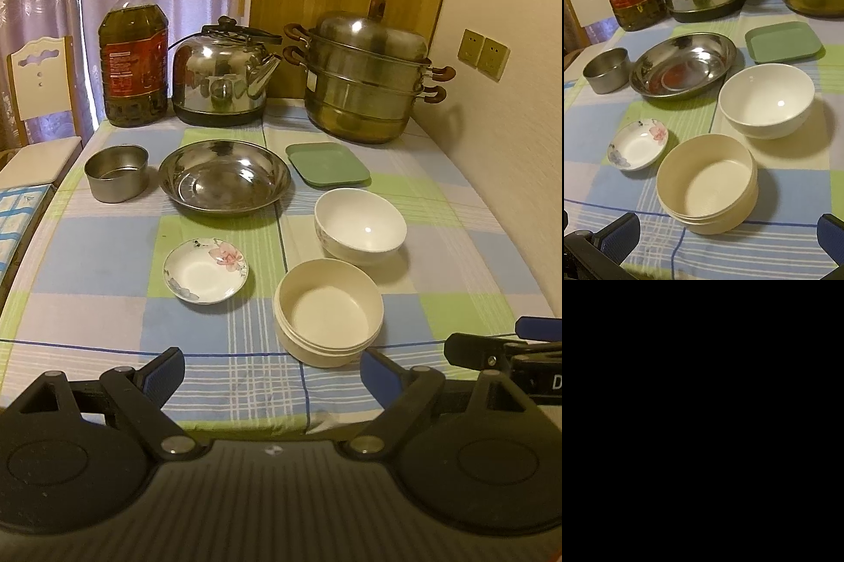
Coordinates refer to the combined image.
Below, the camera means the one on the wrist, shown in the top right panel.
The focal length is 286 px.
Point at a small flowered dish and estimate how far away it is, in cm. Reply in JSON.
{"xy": [637, 143], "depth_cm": 45.1}
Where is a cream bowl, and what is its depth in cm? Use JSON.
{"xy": [707, 183], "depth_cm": 36.9}
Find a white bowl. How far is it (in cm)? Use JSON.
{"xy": [767, 99], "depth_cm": 40.4}
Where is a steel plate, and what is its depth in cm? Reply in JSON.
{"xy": [683, 64], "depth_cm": 56.4}
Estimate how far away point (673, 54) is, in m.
0.586
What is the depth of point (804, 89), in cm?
36.7
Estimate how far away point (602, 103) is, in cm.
55.5
